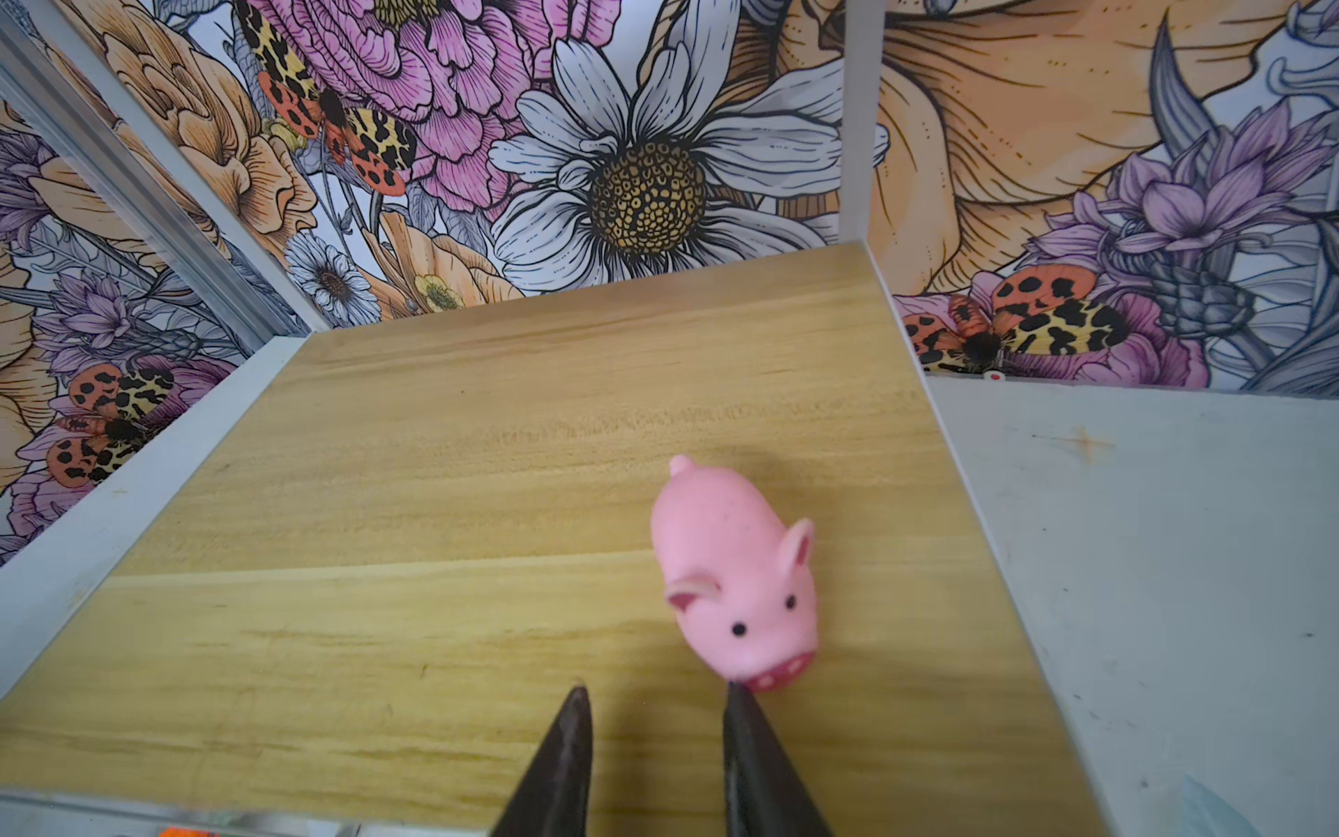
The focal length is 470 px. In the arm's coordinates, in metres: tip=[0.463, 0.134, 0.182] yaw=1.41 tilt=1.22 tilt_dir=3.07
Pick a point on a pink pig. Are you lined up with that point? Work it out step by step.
Pink pig: pixel (760, 585)
Going straight down, the gripper lands at: (662, 726)
Offset right in the image ≈ 0.025 m
Offset up in the image ≈ 0.017 m
Image right, in the arm's axes = (cos(yaw), sin(yaw)) = (cos(1.41), sin(1.41)) = (0.160, 0.987)
Image up, in the arm's axes = (-sin(yaw), cos(yaw)) = (-0.987, 0.160)
Move = offset right × image right + offset up × image up = 0.025 × (0.160, 0.987) + 0.017 × (-0.987, 0.160) = (-0.013, 0.027) m
Target = tip + move = (0.463, 0.134) + (-0.013, 0.027) = (0.450, 0.161) m
Length of the move = √((-0.013)² + 0.027²) = 0.030 m
Lined up (within 0.02 m)? 0.030 ≥ 0.02, so no
